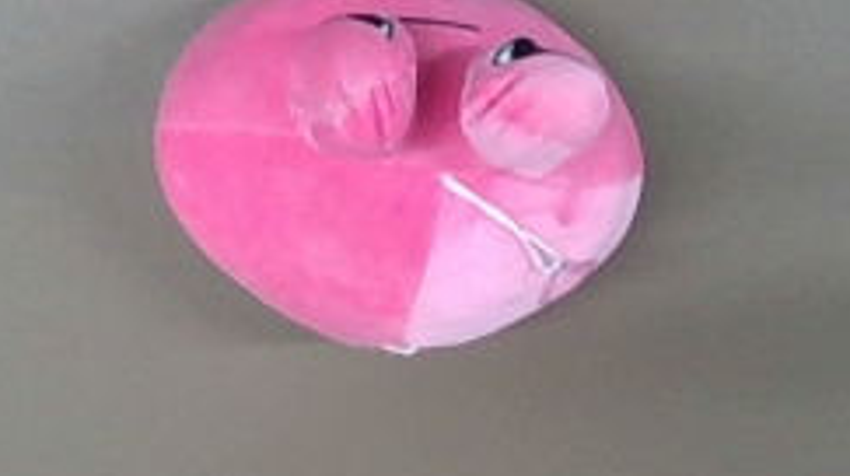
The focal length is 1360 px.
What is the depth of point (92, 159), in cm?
61.1
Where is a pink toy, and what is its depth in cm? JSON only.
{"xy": [400, 155], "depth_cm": 46.2}
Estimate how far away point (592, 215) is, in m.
0.49
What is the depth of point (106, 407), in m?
0.62
